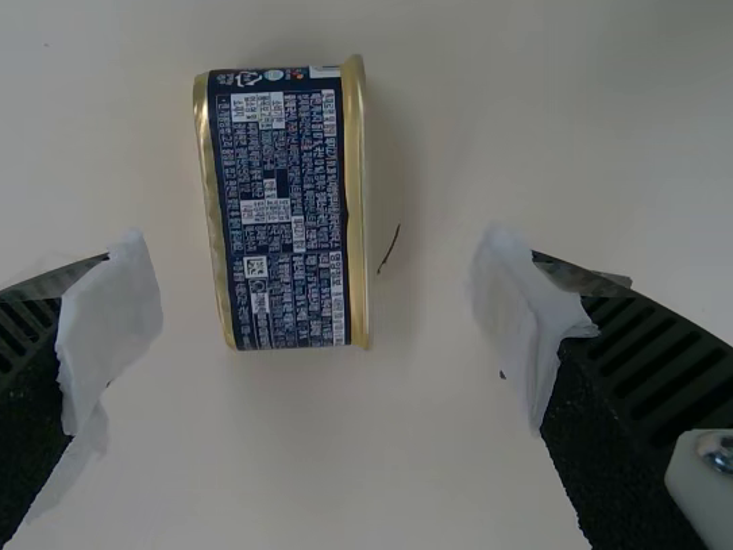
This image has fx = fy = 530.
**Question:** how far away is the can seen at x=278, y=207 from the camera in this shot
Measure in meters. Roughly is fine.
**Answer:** 0.16

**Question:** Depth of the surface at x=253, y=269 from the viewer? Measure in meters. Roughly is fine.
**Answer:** 0.17

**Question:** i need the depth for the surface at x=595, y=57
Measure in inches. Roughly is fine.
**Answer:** 9

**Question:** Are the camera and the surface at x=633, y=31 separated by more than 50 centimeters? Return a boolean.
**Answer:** False

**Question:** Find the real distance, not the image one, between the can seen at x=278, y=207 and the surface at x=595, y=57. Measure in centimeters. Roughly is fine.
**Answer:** 15

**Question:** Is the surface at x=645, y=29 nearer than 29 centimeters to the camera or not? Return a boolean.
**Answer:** True

